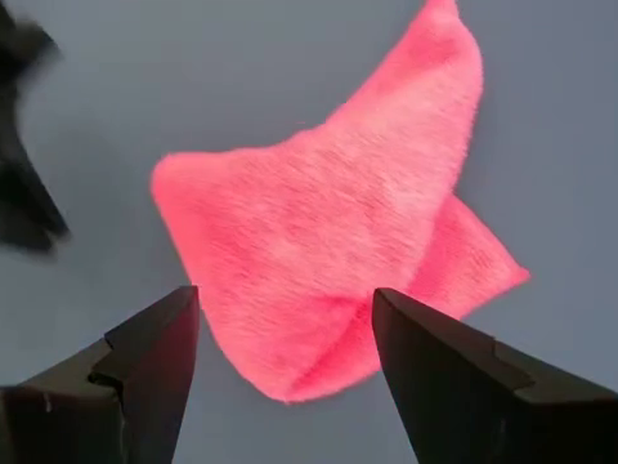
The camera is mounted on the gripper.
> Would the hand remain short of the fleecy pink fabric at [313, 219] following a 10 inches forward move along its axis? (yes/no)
No
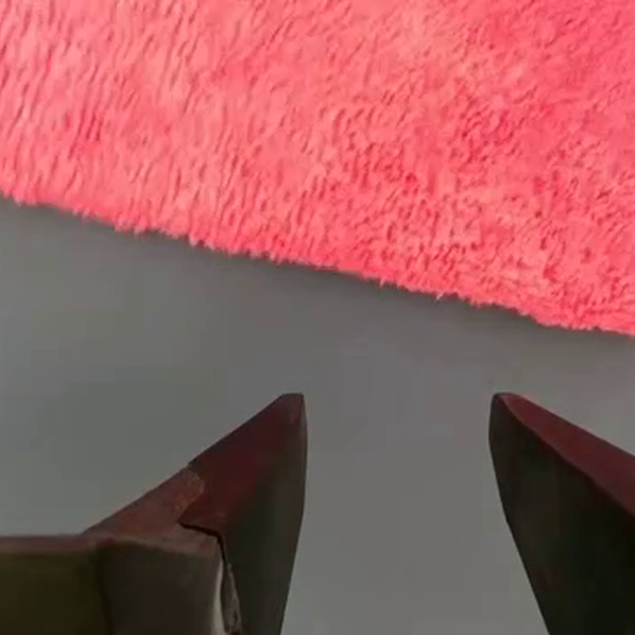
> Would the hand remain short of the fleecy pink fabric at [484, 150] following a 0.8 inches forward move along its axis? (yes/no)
Yes
